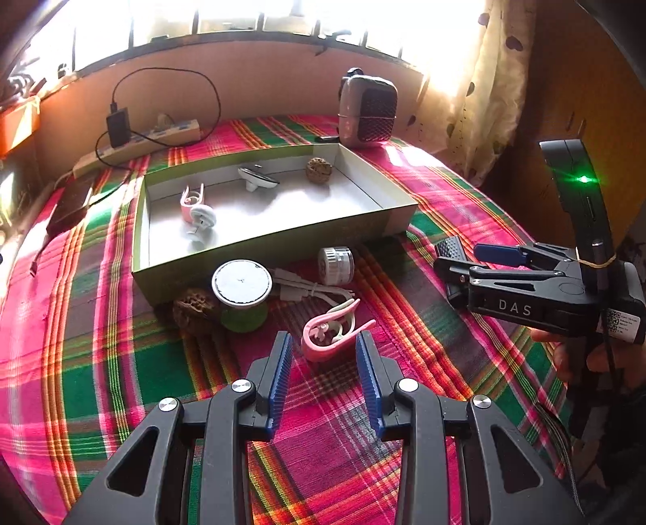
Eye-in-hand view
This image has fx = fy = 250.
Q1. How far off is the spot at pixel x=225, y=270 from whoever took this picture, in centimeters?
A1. 13.4 centimeters or so.

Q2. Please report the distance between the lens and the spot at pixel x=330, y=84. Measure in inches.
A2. Close to 19.3 inches.

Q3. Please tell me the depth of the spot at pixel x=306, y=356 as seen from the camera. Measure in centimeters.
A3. About 13.8 centimeters.

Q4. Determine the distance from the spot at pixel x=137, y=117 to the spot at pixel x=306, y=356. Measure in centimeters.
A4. About 55.4 centimeters.

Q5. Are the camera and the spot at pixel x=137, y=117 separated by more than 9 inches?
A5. Yes

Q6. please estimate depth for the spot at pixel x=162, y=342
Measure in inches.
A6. 5.1 inches, roughly.

